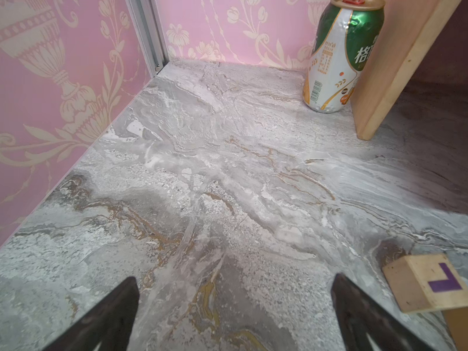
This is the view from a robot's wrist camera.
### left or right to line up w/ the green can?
Right

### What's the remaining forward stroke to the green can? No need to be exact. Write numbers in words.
One hundred eighty-nine millimetres

